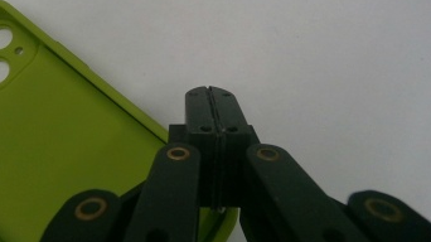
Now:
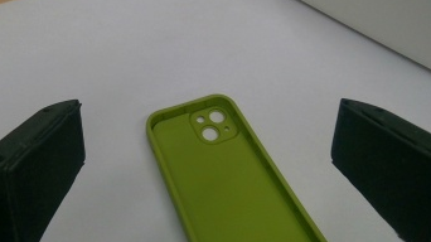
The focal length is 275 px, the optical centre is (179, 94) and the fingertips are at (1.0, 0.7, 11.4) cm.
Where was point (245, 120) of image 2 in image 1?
[35, 28]
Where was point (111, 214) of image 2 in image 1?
out of view
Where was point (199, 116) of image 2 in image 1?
out of view
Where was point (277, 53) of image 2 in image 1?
out of view
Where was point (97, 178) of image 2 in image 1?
out of view
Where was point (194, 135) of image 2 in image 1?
out of view
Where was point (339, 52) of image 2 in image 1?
out of view
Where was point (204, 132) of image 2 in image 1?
out of view
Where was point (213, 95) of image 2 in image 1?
out of view
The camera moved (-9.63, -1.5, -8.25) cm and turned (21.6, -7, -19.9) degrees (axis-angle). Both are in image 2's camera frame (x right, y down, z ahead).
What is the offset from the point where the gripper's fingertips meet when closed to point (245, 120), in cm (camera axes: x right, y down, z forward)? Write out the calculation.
Same point in image 1: (35, 28)
Lens distortion: small
Corrected for the turn = (35, 28) rotated by (-21.6, 7, 19.9) degrees = (91, 96)
Parallax in x = 91 − 245 = -154 px
Pixels from centre = 91 − 179 = -88 px
Depth = (focal length × move right − pixels from centre × move ahead) ÷ parallax = (275 × (-9.63) − (-88) × (-8.25)) ÷ (-154) = (-2648.25 − 726) ÷ (-154) = -3374.25 ÷ (-154) = 21.9 cm
Right of the camera = (x − centre x) × depth ÷ focal length = (245 − 179) × 21.9 ÷ 275 = 5.3 cm
Down from the camera = (y − centre y) × depth ÷ focal length = (120 − 94) × 21.9 ÷ 275 = 2.1 cm
Offset = (right, down, depth) − fingertips = (5.3, 2.1, 21.9) − (1.0, 0.7, 11.4) = (4.3, 1.4, 10.5) cm
Would the fingertips close on that exact spot? no
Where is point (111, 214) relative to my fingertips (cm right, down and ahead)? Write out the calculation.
Same point in image 1: out of view, so can't triangulate
Estimated depth ≈ 17.6 cm
Right of the camera = (x − centre x) × depth ÷ focal length = (111 − 179) × 17.6 ÷ 275 = -4.4 cm
Down from the camera = (y − centre y) × depth ÷ focal length = (214 − 94) × 17.6 ÷ 275 = 7.7 cm
Offset = (right, down, depth) − fingertips = (-4.4, 7.7, 17.6) − (1.0, 0.7, 11.4) = (-5.4, 7.0, 6.2) cm
Would the fingertips close on that exact spot? no
